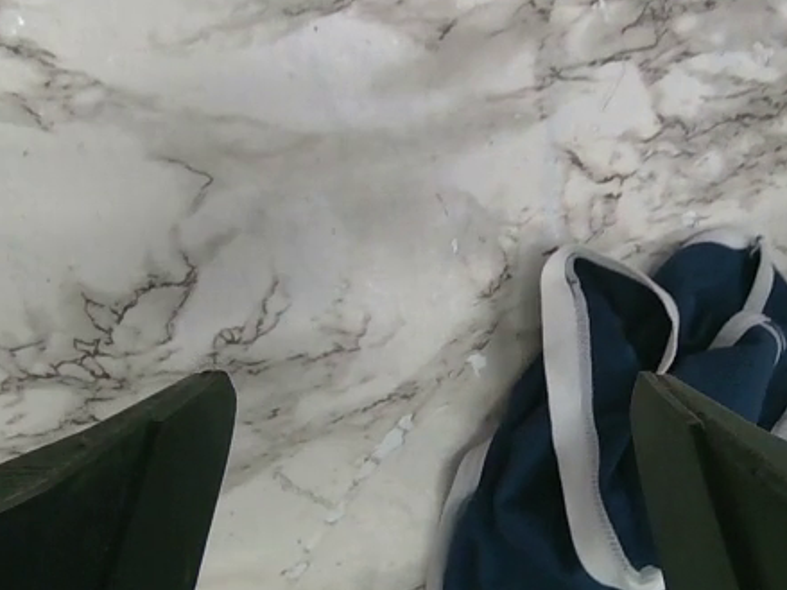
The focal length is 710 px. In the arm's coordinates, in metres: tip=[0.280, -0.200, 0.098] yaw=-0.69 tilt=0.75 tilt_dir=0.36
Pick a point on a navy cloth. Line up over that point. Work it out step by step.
Navy cloth: pixel (515, 589)
Going straight down, the gripper lands at: (331, 305)
Gap right in the picture ≈ 0.051 m
Gap up in the picture ≈ -0.099 m
Picture right, in the arm's axes = (cos(yaw), sin(yaw)) = (cos(-0.69), sin(-0.69)) = (0.771, -0.637)
Picture up, in the arm's axes = (-sin(yaw), cos(yaw)) = (0.637, 0.771)
Move = gap right * picture right + gap up * picture up = 0.051 * (0.771, -0.637) + (-0.099) * (0.637, 0.771) = (-0.024, -0.109) m
Target = tip + move = (0.280, -0.200) + (-0.024, -0.109) = (0.256, -0.309) m
Distance to move = sqrt((-0.024)^2 + (-0.109)^2) = 0.112 m
Lined up already (within 0.02 m)? 0.112 >= 0.02, so no
